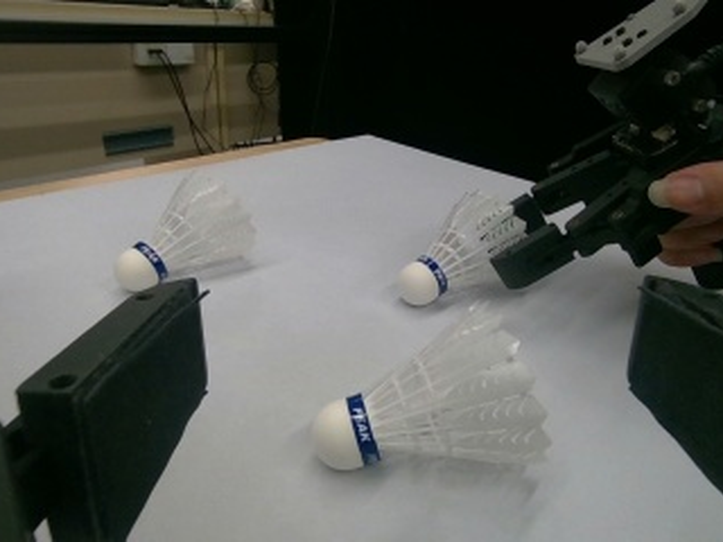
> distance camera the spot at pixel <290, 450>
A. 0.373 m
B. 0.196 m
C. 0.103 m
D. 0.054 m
B
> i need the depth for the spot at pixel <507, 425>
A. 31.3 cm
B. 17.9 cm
B
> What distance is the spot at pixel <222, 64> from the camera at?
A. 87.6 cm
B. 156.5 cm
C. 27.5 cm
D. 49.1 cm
B
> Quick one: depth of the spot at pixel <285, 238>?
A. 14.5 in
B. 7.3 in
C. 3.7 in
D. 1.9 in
A
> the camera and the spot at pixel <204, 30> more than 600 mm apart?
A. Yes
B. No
A
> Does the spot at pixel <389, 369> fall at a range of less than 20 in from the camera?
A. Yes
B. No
A
